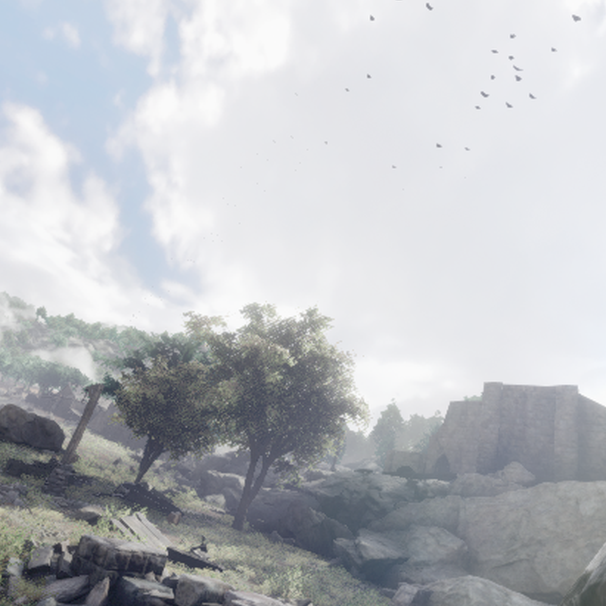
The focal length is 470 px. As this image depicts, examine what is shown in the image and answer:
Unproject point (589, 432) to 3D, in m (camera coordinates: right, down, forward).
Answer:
(17.66, 8.16, 27.85)

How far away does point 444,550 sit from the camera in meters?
23.7

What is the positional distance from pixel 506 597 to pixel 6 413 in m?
37.8

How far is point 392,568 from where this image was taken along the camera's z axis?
2341 cm

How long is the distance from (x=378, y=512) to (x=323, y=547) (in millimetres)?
4686

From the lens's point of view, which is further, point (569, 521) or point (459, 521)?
point (459, 521)

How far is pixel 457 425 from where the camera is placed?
48767 millimetres

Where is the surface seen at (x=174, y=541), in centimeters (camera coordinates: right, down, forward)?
(-467, 895, 1769)

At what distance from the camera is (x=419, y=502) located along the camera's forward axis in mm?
29344

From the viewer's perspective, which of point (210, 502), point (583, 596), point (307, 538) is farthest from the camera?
point (210, 502)

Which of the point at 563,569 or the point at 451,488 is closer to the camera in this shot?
the point at 563,569

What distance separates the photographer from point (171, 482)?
41.2 m

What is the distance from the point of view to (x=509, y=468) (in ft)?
90.7

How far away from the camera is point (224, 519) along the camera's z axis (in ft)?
93.5

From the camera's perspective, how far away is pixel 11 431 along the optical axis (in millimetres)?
38107

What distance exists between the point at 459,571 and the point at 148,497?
15.6 meters

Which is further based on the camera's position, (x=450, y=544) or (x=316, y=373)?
(x=316, y=373)

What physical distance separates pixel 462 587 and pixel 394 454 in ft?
121

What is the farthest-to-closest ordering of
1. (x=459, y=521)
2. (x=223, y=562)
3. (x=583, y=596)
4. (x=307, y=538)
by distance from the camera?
(x=307, y=538) > (x=459, y=521) > (x=223, y=562) > (x=583, y=596)

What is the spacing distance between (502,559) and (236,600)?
66.9ft

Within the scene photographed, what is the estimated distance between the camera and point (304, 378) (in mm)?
27012

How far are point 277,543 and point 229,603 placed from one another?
20.6 meters

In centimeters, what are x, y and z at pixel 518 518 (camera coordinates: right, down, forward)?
(1114, 1123, 2349)
